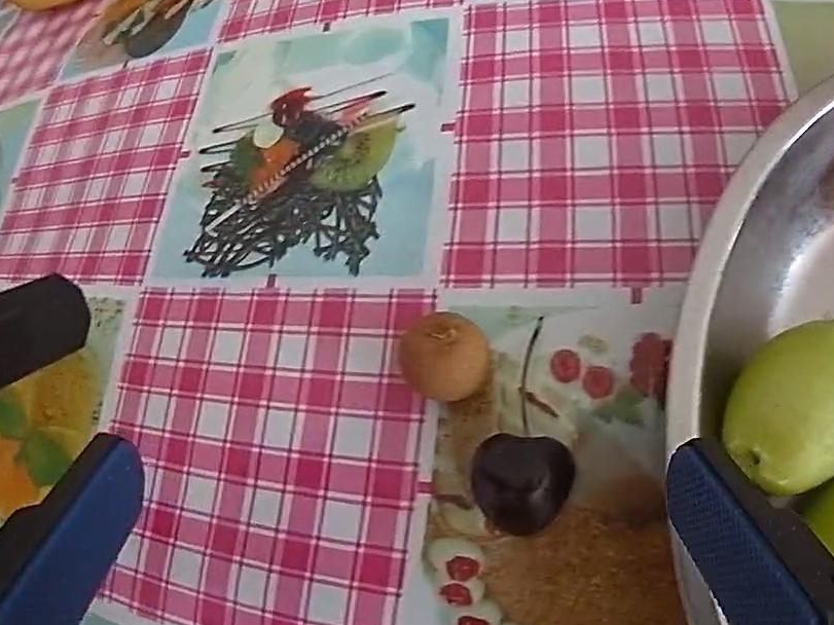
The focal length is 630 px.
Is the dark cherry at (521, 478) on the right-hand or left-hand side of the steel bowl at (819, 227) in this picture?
Left.

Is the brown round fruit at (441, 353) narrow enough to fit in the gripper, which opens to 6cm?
Yes.

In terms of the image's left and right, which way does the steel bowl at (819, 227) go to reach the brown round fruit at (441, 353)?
Left.

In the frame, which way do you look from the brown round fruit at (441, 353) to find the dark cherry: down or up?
Down.

